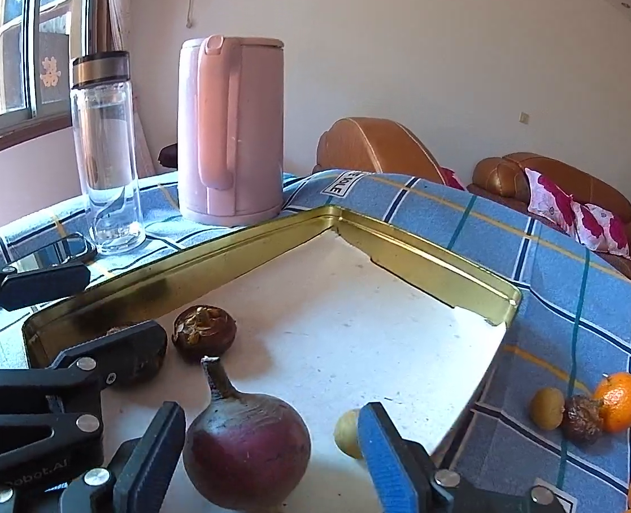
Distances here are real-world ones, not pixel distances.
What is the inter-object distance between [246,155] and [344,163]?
123.1cm

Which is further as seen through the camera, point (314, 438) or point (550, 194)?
point (550, 194)

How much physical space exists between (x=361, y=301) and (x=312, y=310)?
0.043 metres

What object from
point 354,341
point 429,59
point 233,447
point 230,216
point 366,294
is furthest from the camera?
point 429,59

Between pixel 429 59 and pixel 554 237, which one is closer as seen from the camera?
pixel 554 237

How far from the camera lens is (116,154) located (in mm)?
296

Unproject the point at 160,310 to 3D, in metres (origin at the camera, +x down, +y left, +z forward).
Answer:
(0.036, 0.109, 0.224)

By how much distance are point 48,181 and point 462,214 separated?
1.600 meters

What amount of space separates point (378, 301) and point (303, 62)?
2.306 m

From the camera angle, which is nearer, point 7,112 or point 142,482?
point 142,482

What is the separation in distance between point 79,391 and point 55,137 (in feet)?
5.512

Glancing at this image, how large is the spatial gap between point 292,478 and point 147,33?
8.929 ft

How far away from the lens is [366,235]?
1.060ft

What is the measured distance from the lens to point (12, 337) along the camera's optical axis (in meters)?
0.188

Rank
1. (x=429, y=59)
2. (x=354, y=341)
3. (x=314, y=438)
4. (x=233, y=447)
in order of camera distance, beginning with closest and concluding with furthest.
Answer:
1. (x=233, y=447)
2. (x=314, y=438)
3. (x=354, y=341)
4. (x=429, y=59)

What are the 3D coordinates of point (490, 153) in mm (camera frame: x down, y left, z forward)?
(-857, -1389, 2423)

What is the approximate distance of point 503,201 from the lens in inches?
81.98

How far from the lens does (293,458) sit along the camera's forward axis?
0.106 meters

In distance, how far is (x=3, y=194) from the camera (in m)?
0.942

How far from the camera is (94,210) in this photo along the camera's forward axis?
30.8cm

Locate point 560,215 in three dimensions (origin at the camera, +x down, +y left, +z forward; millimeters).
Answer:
(-347, -1631, 1879)

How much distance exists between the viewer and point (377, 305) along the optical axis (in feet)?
0.879

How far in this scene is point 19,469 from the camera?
5.0cm
